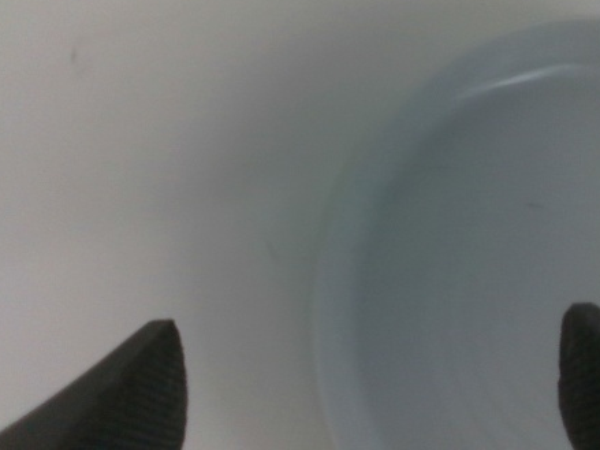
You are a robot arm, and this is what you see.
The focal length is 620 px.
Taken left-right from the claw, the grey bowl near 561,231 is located 6.4 centimetres to the right.
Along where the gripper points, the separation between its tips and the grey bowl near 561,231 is 8.8 centimetres.
